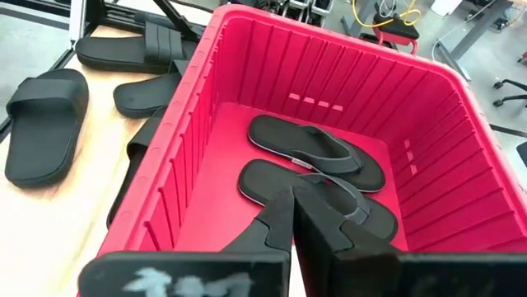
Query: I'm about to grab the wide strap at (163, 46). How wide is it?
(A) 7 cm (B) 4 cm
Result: (A)
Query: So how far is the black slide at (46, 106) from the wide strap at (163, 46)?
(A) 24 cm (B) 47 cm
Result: (A)
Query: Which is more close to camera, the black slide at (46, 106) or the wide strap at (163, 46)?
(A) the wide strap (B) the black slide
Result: (B)
